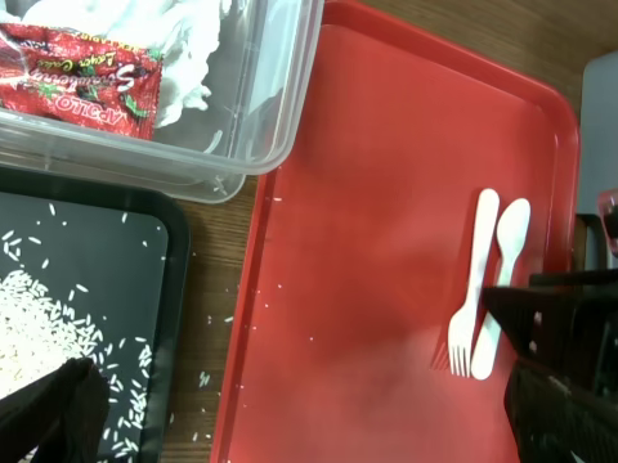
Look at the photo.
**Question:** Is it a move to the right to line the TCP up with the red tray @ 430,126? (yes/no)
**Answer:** yes

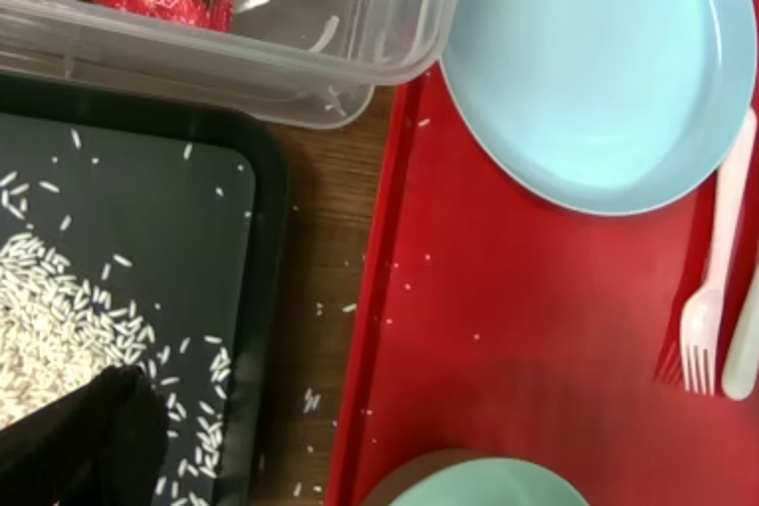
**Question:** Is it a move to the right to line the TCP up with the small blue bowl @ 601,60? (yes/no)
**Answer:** yes

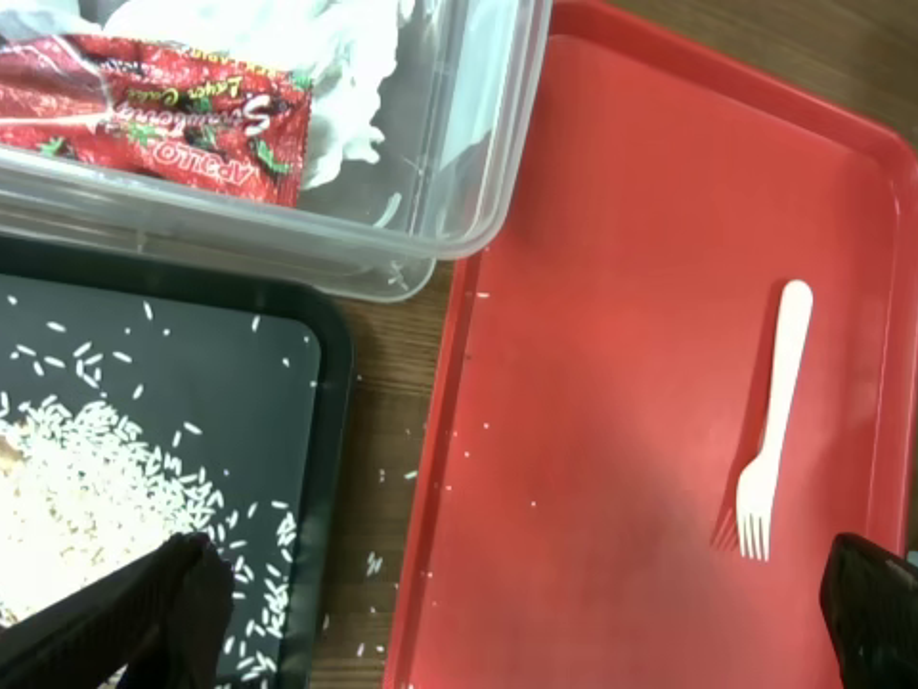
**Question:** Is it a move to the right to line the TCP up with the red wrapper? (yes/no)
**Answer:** no

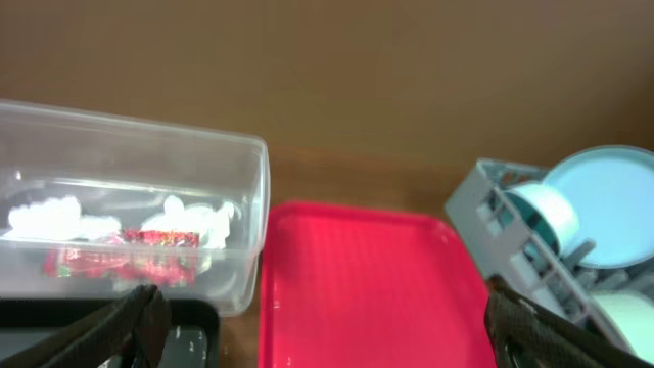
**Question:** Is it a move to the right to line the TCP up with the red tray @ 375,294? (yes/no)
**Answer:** yes

